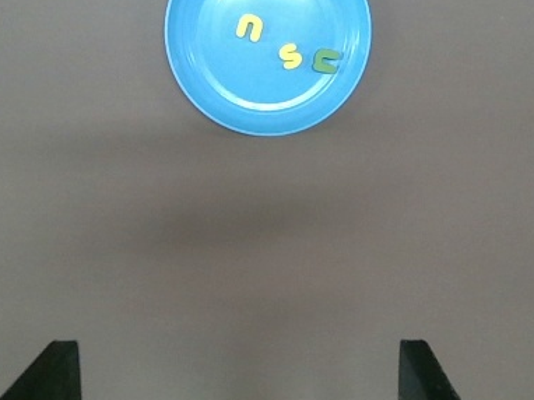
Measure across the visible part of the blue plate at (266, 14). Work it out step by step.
True size ≈ 19.7 cm
Edges: (165, 30), (371, 30)
Size in pixels = 371 − 165 = 206 px
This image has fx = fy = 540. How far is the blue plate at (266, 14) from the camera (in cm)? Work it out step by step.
Distance from the camera = focal length × true size ÷ size in pixels = 540 × 19.7 ÷ 206 = 51.6 cm
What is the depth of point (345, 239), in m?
0.604
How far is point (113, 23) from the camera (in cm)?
52.5
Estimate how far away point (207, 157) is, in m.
0.567
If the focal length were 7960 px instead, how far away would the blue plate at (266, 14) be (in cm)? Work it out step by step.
Distance from the camera = focal length × true size ÷ size in pixels = 7960 × 19.7 ÷ 206 = 761.2 cm
